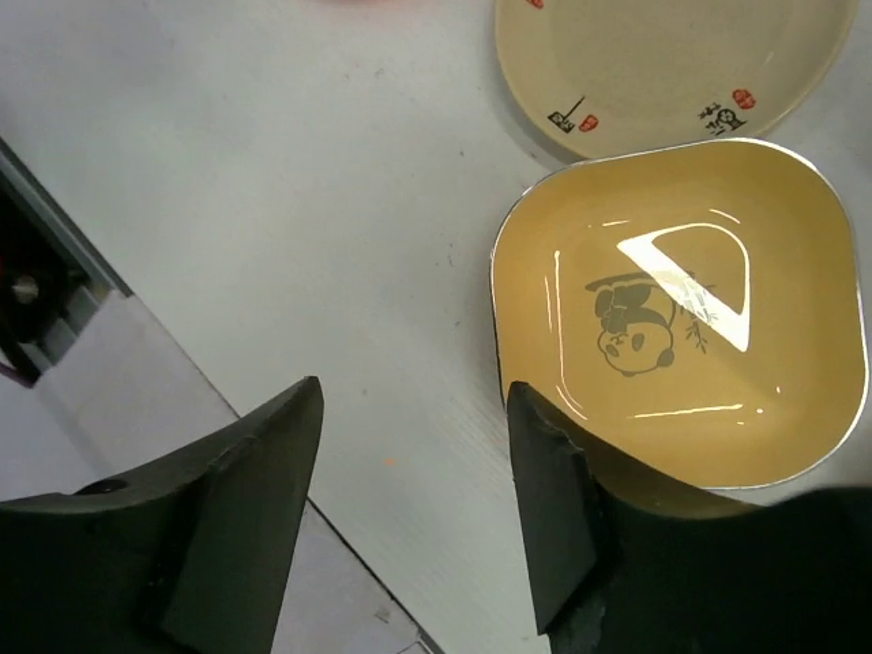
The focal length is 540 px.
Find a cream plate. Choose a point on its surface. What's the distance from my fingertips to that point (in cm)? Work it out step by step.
Where the fingertips would meet: pixel (413, 394), depth ≈ 14.9 cm
Cream plate: pixel (613, 75), depth ≈ 25.5 cm
Ahead = object depth - fingertip depth = 25.5 - 14.9 = 10.6 cm
Right of the fingertips ≈ 9.2 cm
Down from the fingertips ≈ -14.2 cm
Distance = sqrt(ahead^2 + right^2 + down^2) = sqrt(10.6^2 + 9.2^2 + (-14.2)^2) = 20.0 cm
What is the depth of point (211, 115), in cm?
32.3
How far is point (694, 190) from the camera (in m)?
0.239
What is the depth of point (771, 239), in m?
0.230
